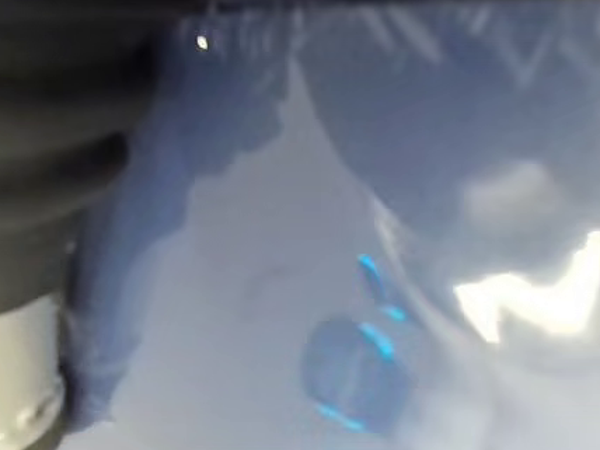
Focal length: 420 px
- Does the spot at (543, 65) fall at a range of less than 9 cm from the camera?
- No
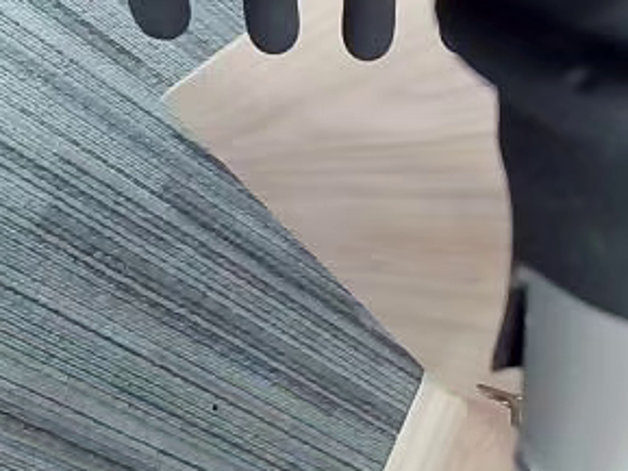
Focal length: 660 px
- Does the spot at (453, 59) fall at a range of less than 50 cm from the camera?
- Yes
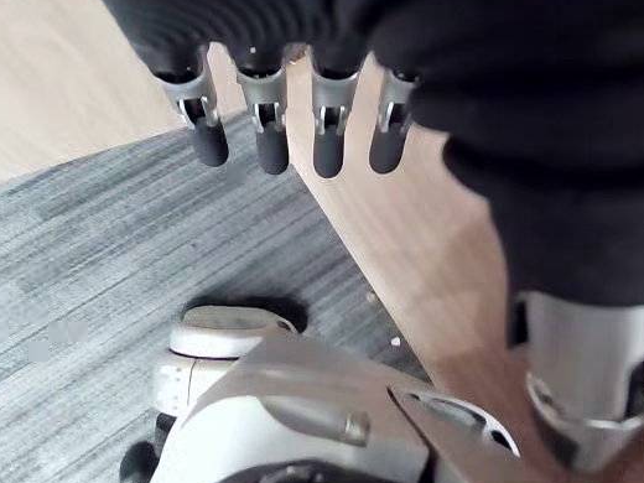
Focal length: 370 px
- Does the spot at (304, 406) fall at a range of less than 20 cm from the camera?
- Yes
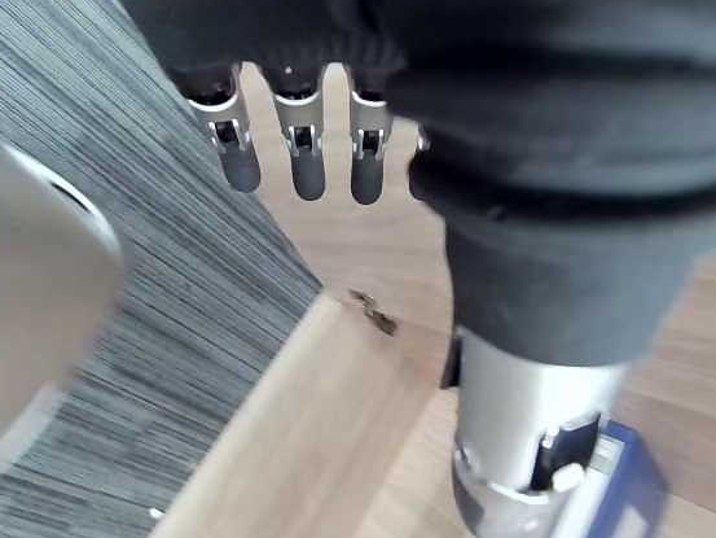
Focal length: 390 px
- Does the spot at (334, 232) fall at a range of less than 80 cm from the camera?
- Yes
